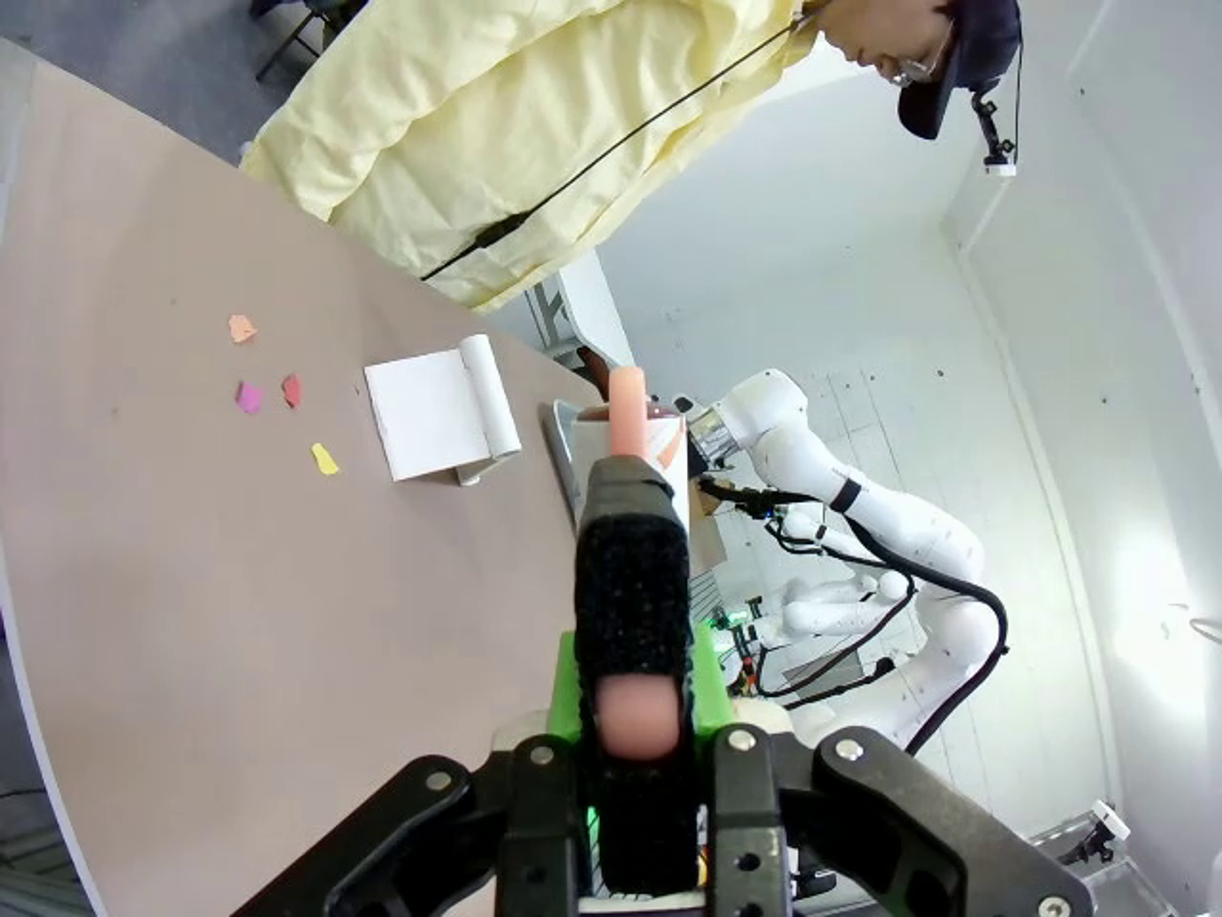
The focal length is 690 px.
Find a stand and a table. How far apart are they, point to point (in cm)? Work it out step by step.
Stand: pixel (443, 405), depth ≈ 57.0 cm
Table: pixel (155, 554), depth ≈ 29.2 cm
Difference across the image ≈ 13.4 cm
Depth difference = 57.0 - 29.2 = 27.8 cm
Distance = √(difference across the image² + depth difference²) = √(13.4² + 27.8²) = 30.9 cm
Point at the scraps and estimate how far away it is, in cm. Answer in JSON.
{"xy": [289, 392], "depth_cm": 44.2}
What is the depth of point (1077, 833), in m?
3.006
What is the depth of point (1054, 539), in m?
3.426
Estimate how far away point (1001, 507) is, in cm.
356.1
